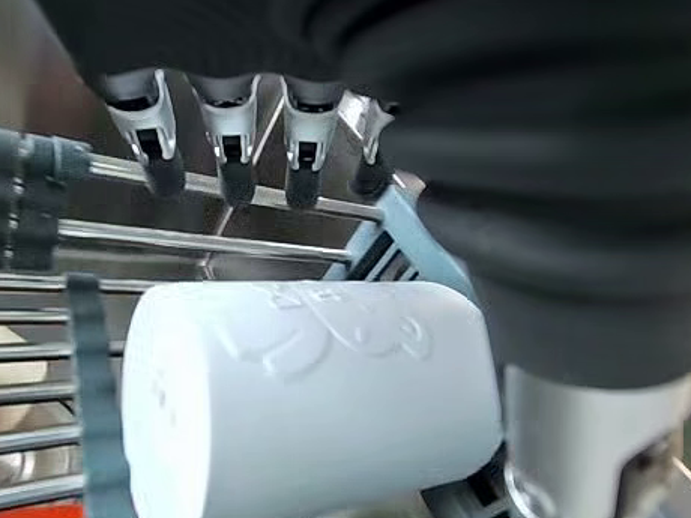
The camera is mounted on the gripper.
Input: Determine whether the point at [646, 512] is positioned farther from the camera than the point at [443, 358].
Output: no
Input: Determine whether the point at [146, 2] is positioned farther from the camera than the point at [188, 469].
Output: no
Input: Determine whether the point at [202, 316] is positioned farther from the camera than the point at [71, 20].
Output: yes
Input: I need the actual distance from the point at [202, 316] to the point at [188, 469], not the on-screen one. Report lengths in centimetres.
Output: around 3.7 centimeters
Input: Work out how far the point at [170, 12] is from the camera's viewpoint. Report lengths in centimetres.
Output: around 6.9 centimeters
Input: What's the straight distance from the point at [443, 358] over to the point at [646, 512], in centimetres?
Output: around 8.7 centimeters
